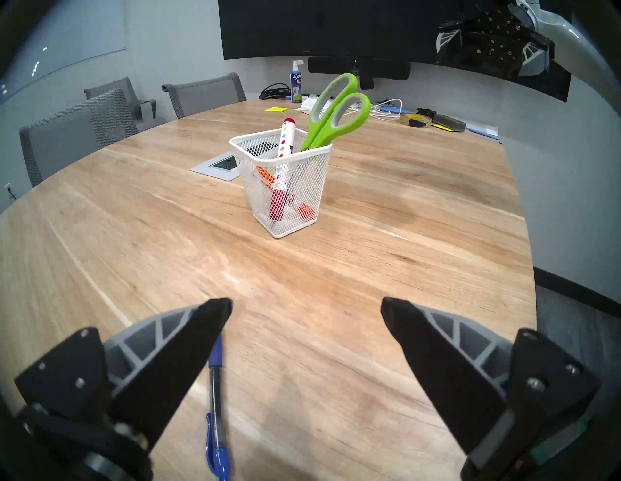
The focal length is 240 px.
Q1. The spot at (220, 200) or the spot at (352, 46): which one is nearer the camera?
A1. The spot at (220, 200).

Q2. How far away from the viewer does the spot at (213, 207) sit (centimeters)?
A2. 36 cm.

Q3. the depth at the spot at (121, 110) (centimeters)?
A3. 76 cm.

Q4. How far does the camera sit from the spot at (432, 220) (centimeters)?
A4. 34 cm.

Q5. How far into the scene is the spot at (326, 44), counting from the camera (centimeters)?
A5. 95 cm.

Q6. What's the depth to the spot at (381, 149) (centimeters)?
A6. 58 cm.

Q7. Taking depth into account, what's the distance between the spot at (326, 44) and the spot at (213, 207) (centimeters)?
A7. 103 cm.

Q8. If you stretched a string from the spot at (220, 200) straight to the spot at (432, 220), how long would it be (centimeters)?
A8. 33 cm.

